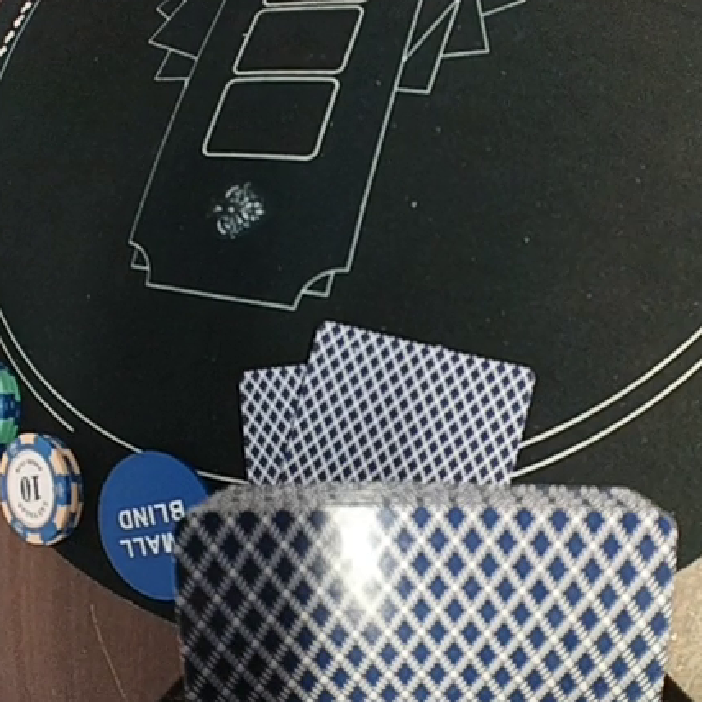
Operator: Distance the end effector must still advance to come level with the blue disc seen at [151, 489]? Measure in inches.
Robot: 2.5
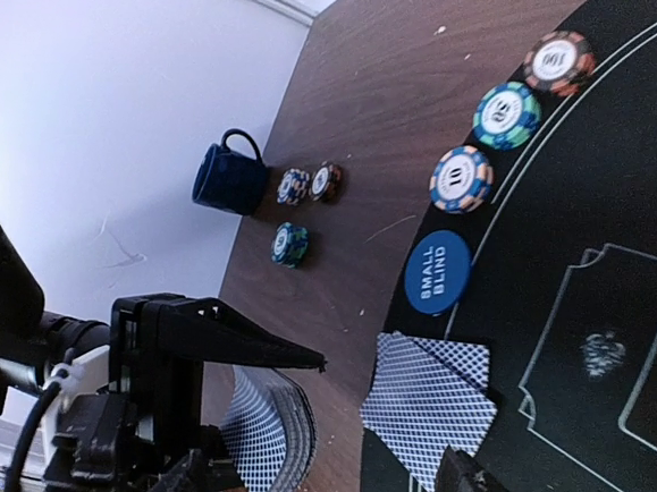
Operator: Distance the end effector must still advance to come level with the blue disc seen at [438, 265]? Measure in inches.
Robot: 5.2
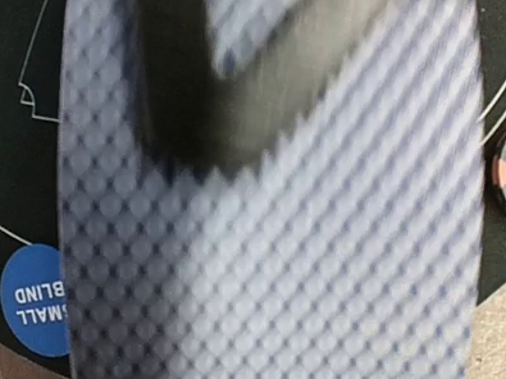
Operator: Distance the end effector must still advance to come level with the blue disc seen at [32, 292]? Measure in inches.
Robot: 2.2
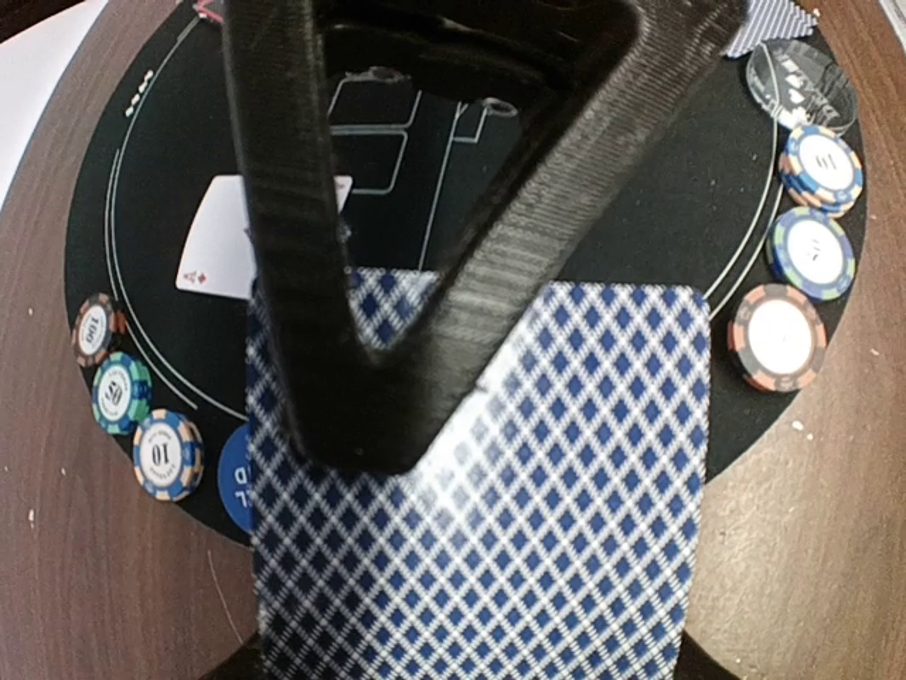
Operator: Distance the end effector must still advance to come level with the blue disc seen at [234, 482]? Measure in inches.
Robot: 2.9
